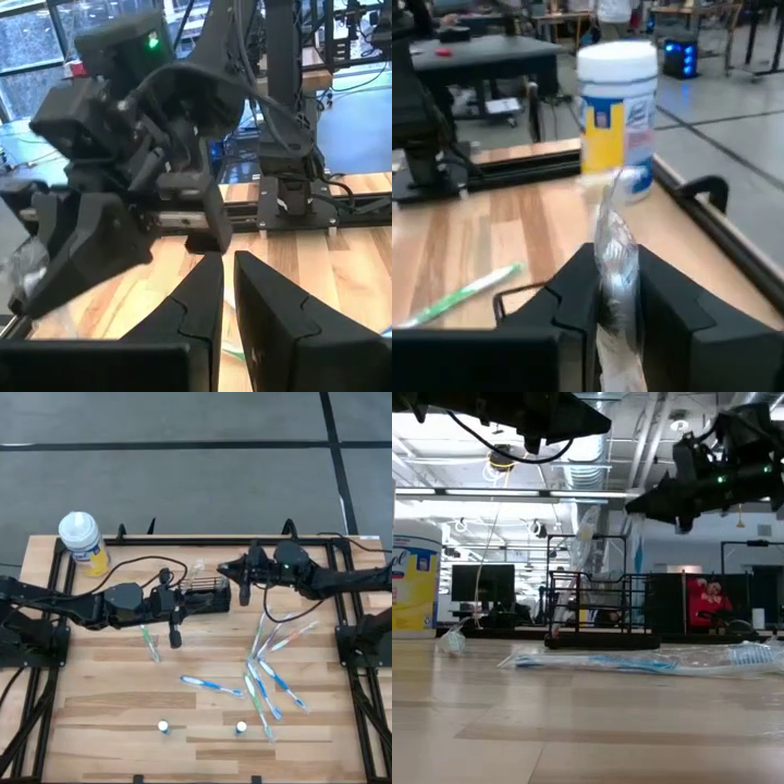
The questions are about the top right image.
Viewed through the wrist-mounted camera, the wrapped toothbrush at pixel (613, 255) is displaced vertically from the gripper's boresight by 11 mm up.
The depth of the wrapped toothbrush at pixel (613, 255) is 88 mm.
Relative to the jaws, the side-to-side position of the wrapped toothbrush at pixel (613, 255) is 2 mm left.
